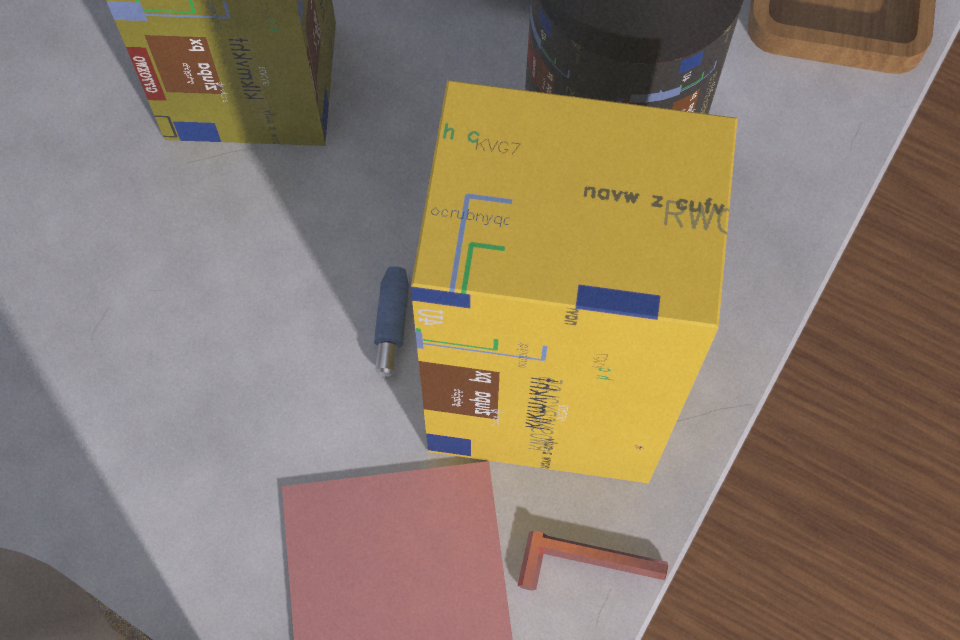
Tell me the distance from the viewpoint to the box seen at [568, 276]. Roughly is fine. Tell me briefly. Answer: About 43 cm.
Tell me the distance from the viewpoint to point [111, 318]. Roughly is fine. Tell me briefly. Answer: About 62 cm.
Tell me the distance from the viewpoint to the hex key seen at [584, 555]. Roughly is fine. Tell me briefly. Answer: About 58 cm.
